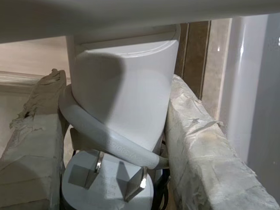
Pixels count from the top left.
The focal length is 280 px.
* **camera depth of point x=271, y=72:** 568 millimetres
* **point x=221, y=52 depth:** 542 millimetres
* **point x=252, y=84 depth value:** 559 millimetres
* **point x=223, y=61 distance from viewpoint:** 545 millimetres
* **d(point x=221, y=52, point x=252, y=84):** 83 millimetres
